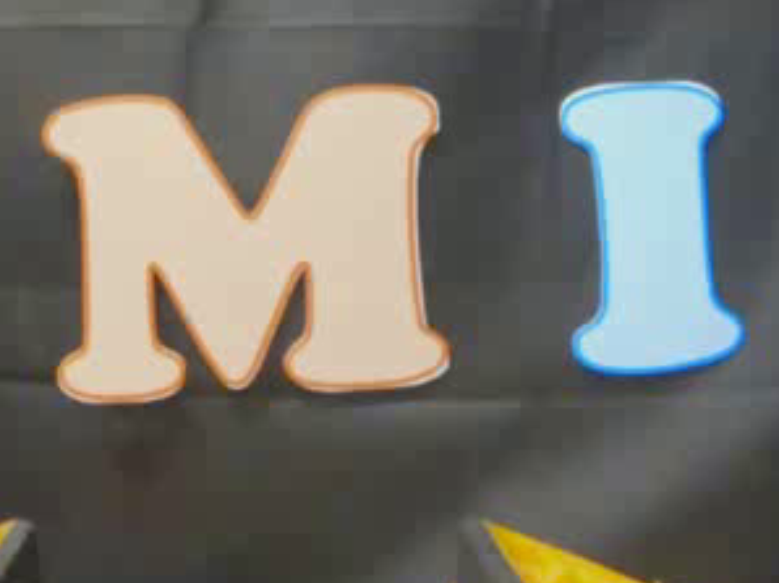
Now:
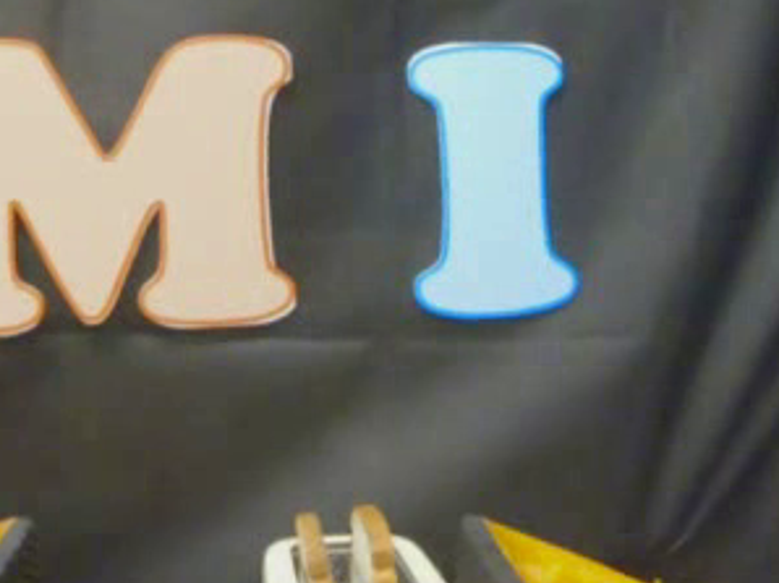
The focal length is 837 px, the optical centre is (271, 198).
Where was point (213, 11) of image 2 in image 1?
[352, 60]
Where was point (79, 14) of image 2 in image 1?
[214, 66]
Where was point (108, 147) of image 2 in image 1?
[250, 206]
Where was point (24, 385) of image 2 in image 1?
[165, 450]
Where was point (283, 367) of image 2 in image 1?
[435, 428]
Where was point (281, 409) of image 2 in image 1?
[431, 471]
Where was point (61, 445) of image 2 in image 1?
[201, 510]
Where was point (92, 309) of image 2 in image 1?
[237, 373]
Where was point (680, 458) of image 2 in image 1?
out of view
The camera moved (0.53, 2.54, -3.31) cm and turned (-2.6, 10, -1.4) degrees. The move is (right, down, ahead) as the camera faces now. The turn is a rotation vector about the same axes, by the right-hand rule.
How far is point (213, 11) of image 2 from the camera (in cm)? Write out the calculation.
In image 1: (352, 60)
Lens distortion: too large to triangulate
Depth: about 80.6 cm
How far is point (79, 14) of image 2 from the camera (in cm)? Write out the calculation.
In image 1: (214, 66)
Lens distortion: too large to triangulate
Depth: about 79.2 cm
